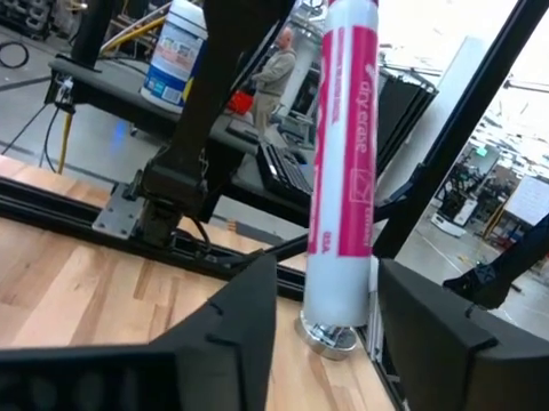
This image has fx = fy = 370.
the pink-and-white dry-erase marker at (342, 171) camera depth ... 10.9 centimetres.
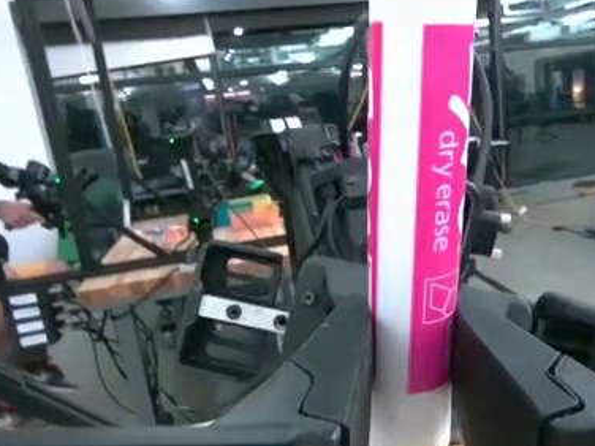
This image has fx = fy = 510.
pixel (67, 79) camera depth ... 416.2 centimetres.
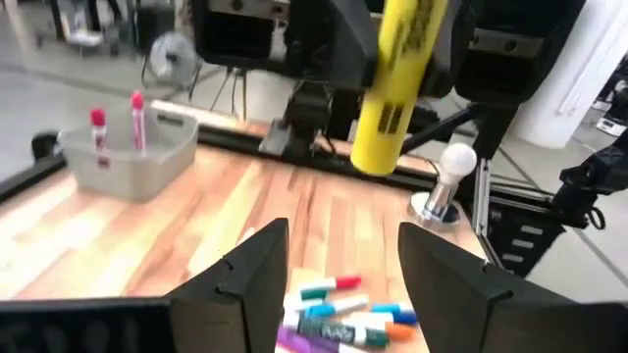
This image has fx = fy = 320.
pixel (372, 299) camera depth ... 41.2 centimetres.
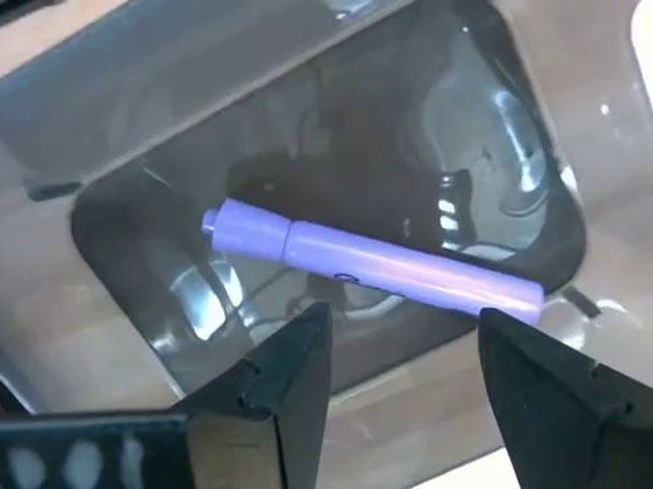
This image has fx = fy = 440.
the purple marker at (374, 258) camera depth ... 15.5 centimetres.
